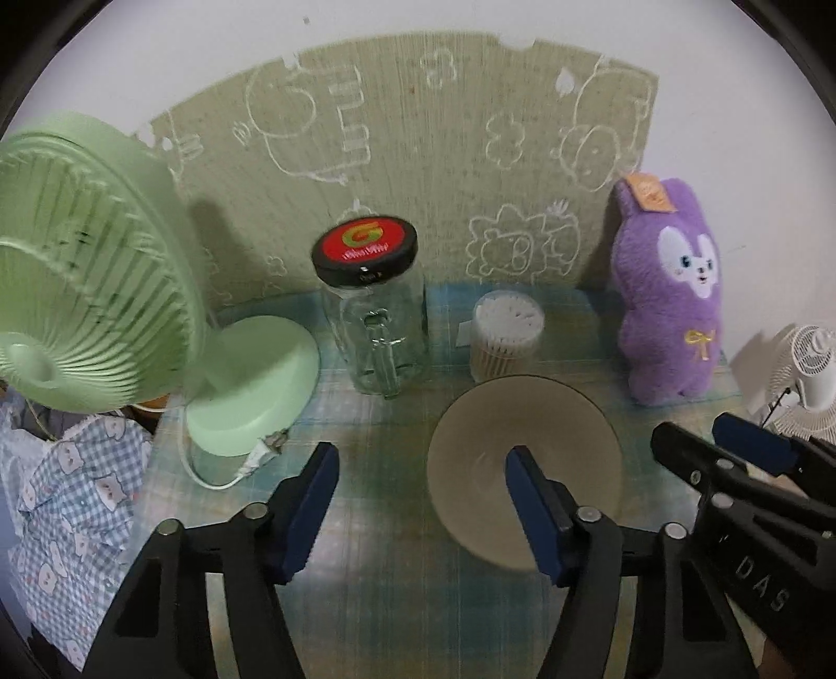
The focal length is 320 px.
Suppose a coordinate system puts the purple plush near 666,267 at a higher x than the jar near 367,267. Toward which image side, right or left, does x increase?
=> right
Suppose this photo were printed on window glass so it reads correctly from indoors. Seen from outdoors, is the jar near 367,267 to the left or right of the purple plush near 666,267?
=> right
